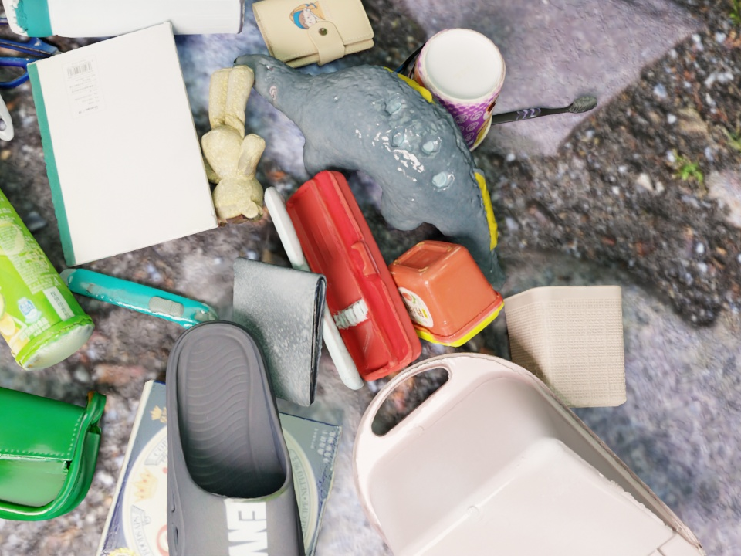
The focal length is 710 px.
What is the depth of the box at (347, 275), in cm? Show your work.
Edge pixels: (303, 183), (387, 375)
True size ~ 19.5 cm
Size in pixels = sqrt((387 - 303)**2 + (375 - 183)**2) = 210 px
Distance = focal length * true size / size in pixels = 710 * 19.5 / 210 = 65.9 cm
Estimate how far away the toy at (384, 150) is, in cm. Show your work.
Edge pixels: (236, 58), (495, 226)
True size ~ 29.8 cm
Size in pixels = sqrt((495 - 236)**2 + (226 - 58)**2) = 309 px
Distance = focal length * true size / size in pixels = 710 * 29.8 / 309 = 68.5 cm
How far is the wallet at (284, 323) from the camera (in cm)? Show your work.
Edge pixels: (288, 268), (279, 398)
True size ~ 11.7 cm
Size in pixels = sqrt((288 - 279)**2 + (398 - 268)**2) = 130 px
Distance = focal length * true size / size in pixels = 710 * 11.7 / 130 = 63.9 cm
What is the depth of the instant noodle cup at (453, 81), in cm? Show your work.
Edge pixels: (422, 47), (489, 131)
True size ~ 10.9 cm
Size in pixels = sqrt((489 - 422)**2 + (131 - 47)**2) = 107 px
Distance = focal length * true size / size in pixels = 710 * 10.9 / 107 = 72.3 cm
